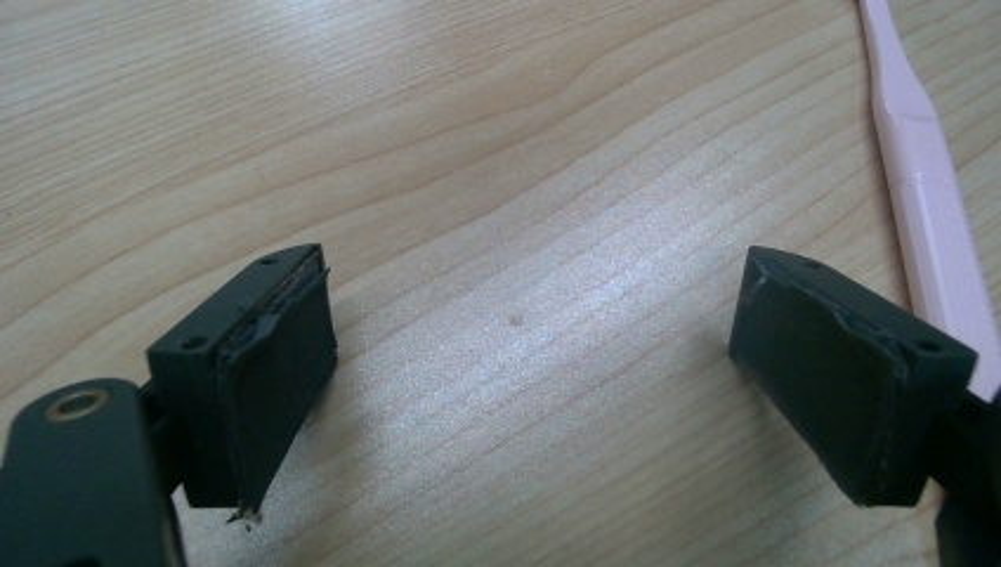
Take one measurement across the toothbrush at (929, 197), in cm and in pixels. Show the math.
True size ≈ 1.6 cm
Edge pixels: (894, 207), (960, 189)
Apparent size = √((960 - 894)² + (207 - 189)²) = 68 px
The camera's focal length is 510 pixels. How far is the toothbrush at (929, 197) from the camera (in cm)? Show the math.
Distance = focal length × true size / apparent size = 510 × 1.6 / 68 = 12.0 cm
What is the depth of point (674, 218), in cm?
11.9
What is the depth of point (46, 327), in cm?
10.5
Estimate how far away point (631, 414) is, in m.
0.101
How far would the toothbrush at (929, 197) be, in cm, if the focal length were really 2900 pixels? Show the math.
Distance = focal length × true size / apparent size = 2900 × 1.6 / 68 = 68.2 cm
